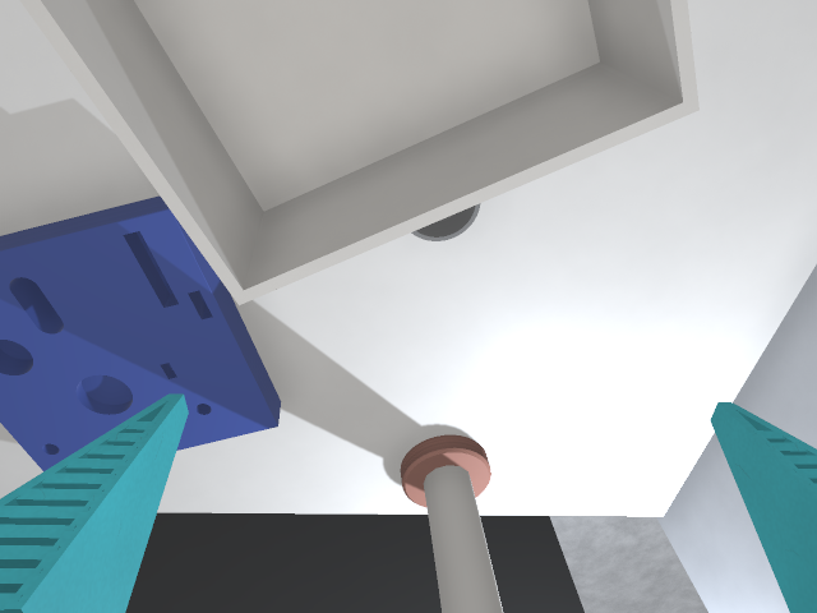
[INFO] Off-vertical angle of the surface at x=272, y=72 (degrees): 90°
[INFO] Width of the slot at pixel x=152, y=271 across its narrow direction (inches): 0.5 inches
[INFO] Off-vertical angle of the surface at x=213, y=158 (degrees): 0°
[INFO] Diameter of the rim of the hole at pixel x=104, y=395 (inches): 1.6 inches
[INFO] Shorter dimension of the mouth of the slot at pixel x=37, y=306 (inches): 0.8 inches
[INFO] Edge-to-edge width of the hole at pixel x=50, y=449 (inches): 0.5 inches
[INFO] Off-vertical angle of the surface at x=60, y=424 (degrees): 90°
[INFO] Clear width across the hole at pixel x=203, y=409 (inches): 0.5 inches
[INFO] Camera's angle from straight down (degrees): 34°
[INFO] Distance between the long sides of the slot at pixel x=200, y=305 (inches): 0.3 inches
